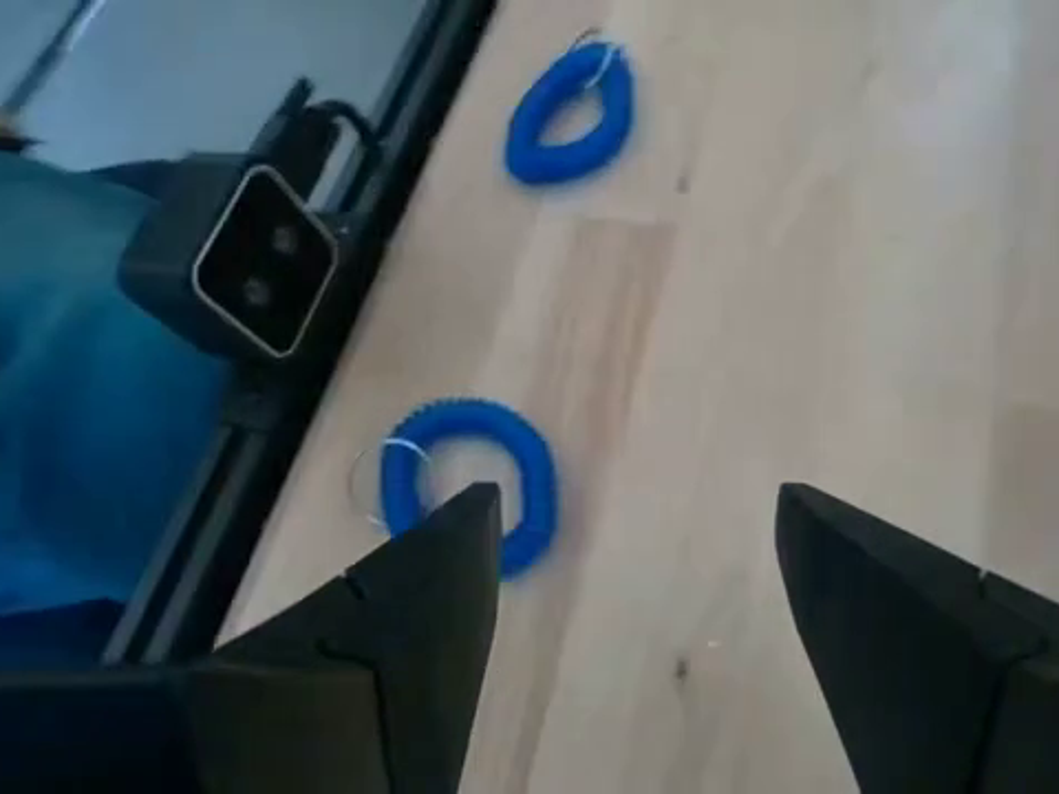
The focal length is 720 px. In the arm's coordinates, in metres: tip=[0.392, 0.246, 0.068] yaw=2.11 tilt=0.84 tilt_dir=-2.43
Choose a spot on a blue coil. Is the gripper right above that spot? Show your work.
Blue coil: at (464, 417)
Going straight down, the gripper lands at: (683, 603)
Gap right in the image ≈ -0.058 m
Gap up in the image ≈ 0.051 m
Image right, in the arm's axes = (cos(yaw), sin(yaw)) = (cos(2.11), sin(2.11)) = (-0.513, 0.858)
Image up, in the arm's axes = (-sin(yaw), cos(yaw)) = (-0.858, -0.513)
Move = gap right × image right + gap up × image up = -0.058 × (-0.513, 0.858) + 0.051 × (-0.858, -0.513) = (-0.014, -0.076) m
New position = tip + move = (0.392, 0.246) + (-0.014, -0.076) = (0.378, 0.170) m
Length of the move = √((-0.014)² + (-0.076)²) = 0.077 m
Lined up (within 0.02 m)? 0.077 ≥ 0.02, so no
